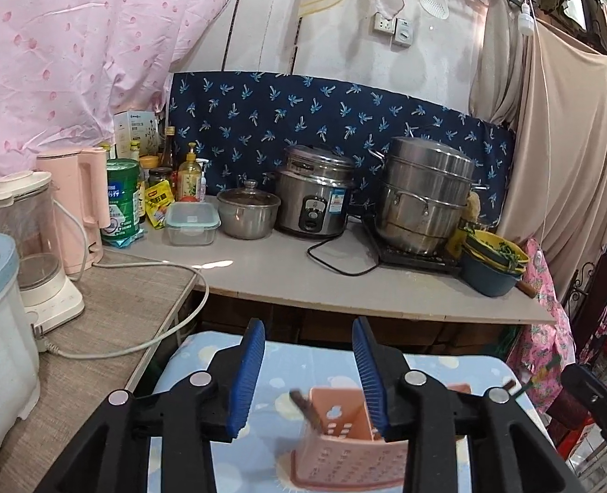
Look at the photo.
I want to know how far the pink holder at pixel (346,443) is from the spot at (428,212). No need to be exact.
26 inches.
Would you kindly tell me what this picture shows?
The picture shows a gripper with blue-padded fingers over a table with a pink basket, in front of a kitchen counter lined with cookware and containers.
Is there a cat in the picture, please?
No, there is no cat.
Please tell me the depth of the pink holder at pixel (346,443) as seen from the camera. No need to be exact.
8 inches.
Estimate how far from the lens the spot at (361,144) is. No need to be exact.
40 inches.
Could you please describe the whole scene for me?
This is a home kitchen area where a counter holds a rice cooker, a stacked metal steamer, a lidded pot, a clear food container and various bottles and packages. A dark blue patterned cloth hangs behind the counter, with pink and beige curtains to either side. In front, two gripper fingers with blue pads reach toward a pink plastic basket on a light blue patterned tablecloth.
